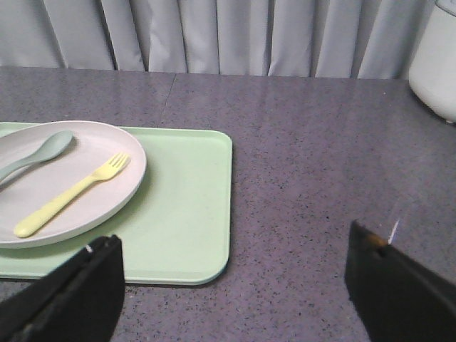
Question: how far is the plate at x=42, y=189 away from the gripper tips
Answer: Distance is 39 centimetres.

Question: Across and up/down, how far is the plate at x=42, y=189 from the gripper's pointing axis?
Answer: You'd move 23 centimetres to the left and 11 centimetres down.

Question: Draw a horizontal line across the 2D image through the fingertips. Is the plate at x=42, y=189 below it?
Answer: No.

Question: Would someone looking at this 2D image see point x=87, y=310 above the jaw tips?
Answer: No.

